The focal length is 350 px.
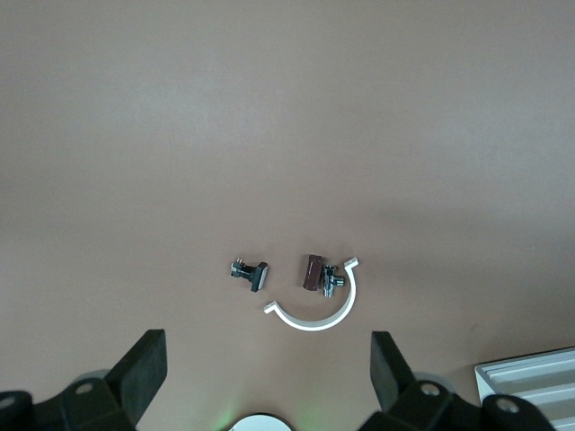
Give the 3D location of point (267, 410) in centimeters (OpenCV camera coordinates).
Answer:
(-4.8, 39.7, 71.7)

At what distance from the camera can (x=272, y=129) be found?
0.611 m

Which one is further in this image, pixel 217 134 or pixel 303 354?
pixel 303 354

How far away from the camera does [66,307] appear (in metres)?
0.689

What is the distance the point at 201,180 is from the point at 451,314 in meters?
0.535

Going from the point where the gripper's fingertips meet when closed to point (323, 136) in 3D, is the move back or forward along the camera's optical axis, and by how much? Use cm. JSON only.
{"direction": "forward", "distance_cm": 44.6}

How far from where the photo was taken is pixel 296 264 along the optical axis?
65.6 cm

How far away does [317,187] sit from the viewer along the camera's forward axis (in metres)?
0.627

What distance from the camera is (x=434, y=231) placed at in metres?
0.635

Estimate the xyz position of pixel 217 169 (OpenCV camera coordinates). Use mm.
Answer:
(-131, -90, 628)

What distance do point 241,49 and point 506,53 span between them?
0.443m

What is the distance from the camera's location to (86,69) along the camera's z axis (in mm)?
602

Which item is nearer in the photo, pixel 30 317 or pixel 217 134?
pixel 217 134

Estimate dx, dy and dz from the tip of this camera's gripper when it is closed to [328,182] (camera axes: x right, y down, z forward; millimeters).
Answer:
(78, -128, 461)

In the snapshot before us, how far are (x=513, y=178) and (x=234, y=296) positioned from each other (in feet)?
1.819

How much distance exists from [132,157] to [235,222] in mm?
220

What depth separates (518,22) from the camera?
1.854ft

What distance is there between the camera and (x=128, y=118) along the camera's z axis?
61.5 centimetres

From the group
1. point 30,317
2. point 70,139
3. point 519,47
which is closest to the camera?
point 519,47

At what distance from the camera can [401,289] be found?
2.158ft

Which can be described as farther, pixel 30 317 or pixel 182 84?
pixel 30 317

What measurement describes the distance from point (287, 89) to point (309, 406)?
0.621 meters

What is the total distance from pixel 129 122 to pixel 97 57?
12.1 cm

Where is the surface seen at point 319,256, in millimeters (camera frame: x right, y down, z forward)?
(54, 69, 647)

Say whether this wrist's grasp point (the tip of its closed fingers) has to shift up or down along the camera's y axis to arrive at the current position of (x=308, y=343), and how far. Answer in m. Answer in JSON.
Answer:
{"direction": "down", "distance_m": 0.183}

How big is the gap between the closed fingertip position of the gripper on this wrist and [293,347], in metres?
0.557

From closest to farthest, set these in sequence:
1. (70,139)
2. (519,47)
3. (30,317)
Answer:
(519,47)
(70,139)
(30,317)
